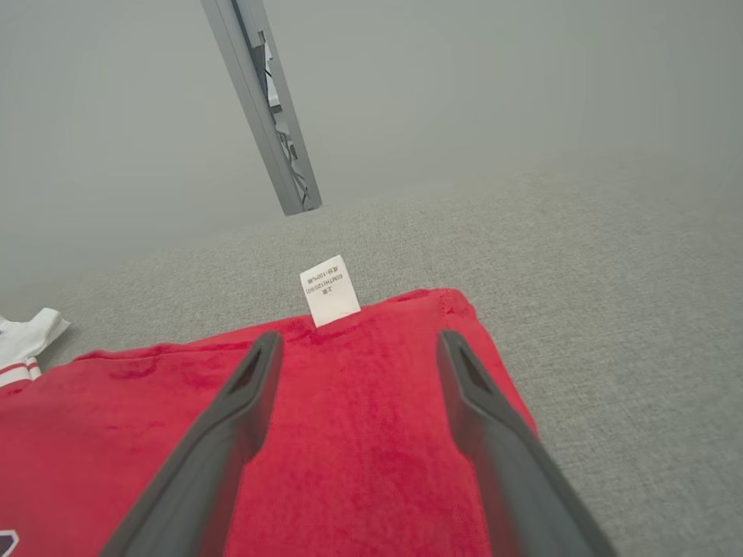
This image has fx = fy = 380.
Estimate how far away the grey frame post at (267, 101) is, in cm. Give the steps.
Physical size ≈ 7.3 cm
Edges: (243, 109), (290, 94)
Size in pixels = sqrt((290 - 243)^2 + (109 - 94)^2) = 49 px
Depth = focal length * physical size / size in pixels = 380 * 7.3 / 49 = 56.6 cm
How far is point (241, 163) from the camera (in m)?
0.601
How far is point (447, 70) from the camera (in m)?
0.543
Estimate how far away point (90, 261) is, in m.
0.679
